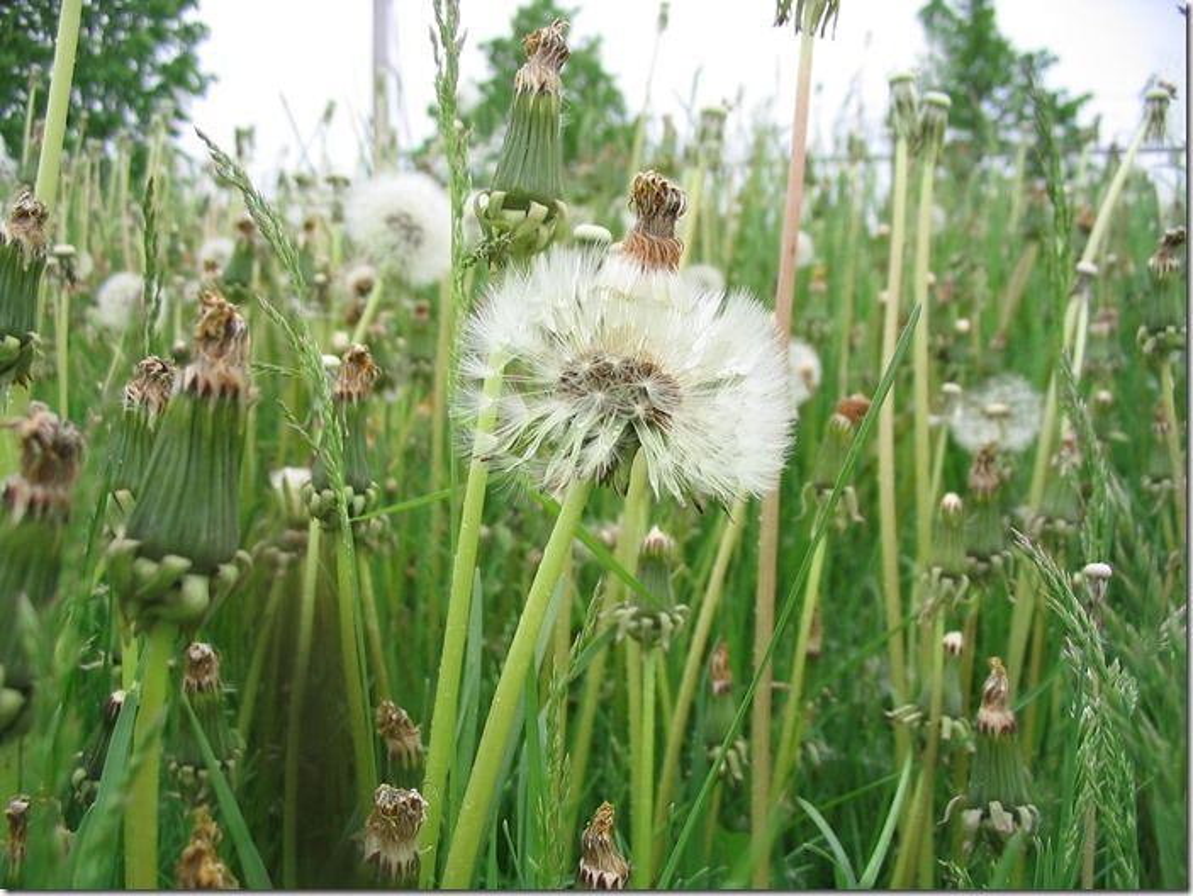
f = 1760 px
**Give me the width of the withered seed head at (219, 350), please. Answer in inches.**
0.3 in

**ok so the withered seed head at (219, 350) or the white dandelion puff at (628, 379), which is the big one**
the white dandelion puff

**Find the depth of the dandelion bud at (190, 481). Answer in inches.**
8.5 in

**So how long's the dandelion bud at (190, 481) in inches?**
1.5 in

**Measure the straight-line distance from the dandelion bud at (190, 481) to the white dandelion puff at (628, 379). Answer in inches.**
2.6 in

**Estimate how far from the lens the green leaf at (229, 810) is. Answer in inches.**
10.3 in

